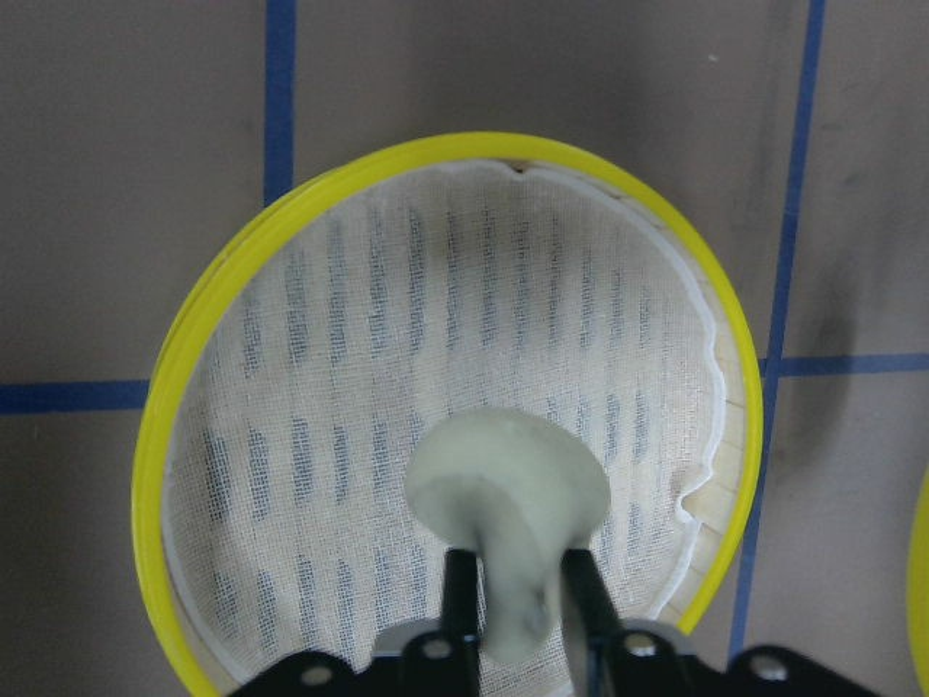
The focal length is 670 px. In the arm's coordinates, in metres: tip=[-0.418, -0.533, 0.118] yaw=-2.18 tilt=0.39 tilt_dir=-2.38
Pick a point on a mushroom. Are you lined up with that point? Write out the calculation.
Mushroom: at (510, 501)
Where the gripper would land: (520, 591)
Gap right in the image ≈ -0.001 m
Gap up in the image ≈ 0.022 m
Image right, in the arm's axes = (cos(yaw), sin(yaw)) = (cos(-2.18), sin(-2.18)) = (-0.572, -0.820)
Image up, in the arm's axes = (-sin(yaw), cos(yaw)) = (0.820, -0.572)
Move = gap right × image right + gap up × image up = -0.001 × (-0.572, -0.820) + 0.022 × (0.820, -0.572) = (0.019, -0.012) m
Target = tip + move = (-0.418, -0.533) + (0.019, -0.012) = (-0.399, -0.545) m
Length of the move = √(0.019² + (-0.012)²) = 0.022 m
Lined up (within 0.02 m)? 0.022 ≥ 0.02, so no
